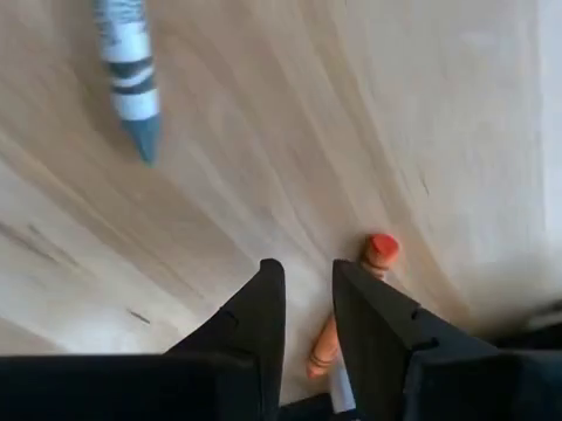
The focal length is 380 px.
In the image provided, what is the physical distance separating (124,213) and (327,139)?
0.058 meters

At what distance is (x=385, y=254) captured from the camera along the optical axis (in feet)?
0.399

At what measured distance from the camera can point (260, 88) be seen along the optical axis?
0.084 m

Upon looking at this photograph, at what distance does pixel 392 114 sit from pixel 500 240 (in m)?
0.068

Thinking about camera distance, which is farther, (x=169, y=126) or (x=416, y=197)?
(x=416, y=197)

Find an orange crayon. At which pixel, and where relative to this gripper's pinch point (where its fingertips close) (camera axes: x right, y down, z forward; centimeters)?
(321, 350), offset (0.7, 4.1, 5.1)

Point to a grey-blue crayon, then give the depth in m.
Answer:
(131, 70), 0.072 m

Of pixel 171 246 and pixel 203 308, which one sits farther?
pixel 203 308

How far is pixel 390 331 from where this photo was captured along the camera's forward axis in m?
0.067

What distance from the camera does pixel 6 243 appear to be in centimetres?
10.8

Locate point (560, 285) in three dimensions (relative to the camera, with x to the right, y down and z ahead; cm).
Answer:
(11.2, 3.0, 15.1)

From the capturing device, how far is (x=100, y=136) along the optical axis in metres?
0.088

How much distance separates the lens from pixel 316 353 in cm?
16.4

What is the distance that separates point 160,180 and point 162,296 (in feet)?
0.167

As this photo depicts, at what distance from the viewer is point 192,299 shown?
0.134 metres

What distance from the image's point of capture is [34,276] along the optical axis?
118 mm

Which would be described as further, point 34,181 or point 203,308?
point 203,308

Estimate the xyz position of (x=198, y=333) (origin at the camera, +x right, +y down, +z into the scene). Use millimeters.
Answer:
(-14, 21, 63)

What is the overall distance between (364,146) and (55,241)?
3.58 inches
